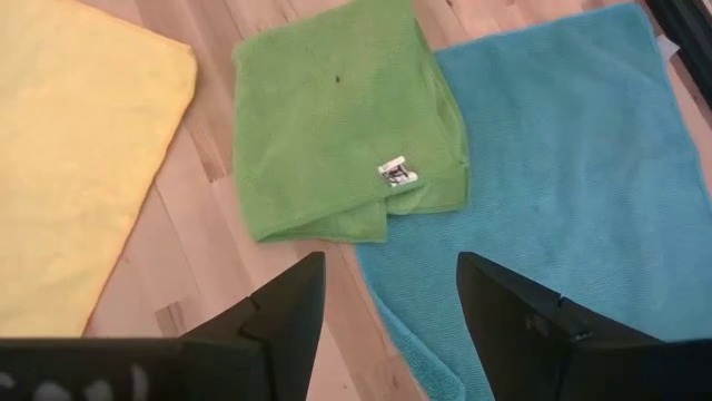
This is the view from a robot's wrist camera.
- Which way and how far, on each of its three axes, should the hand travel to reach the green towel @ column 333, row 123?
- 30 millimetres to the left, 15 millimetres up and 188 millimetres forward, gripper frame.
- Which direction and how far sideways to align the fingertips with the teal towel @ column 557, row 167?
- That's 152 millimetres to the right.
- Camera distance of the teal towel @ column 557, row 167?
- Roughly 293 millimetres.
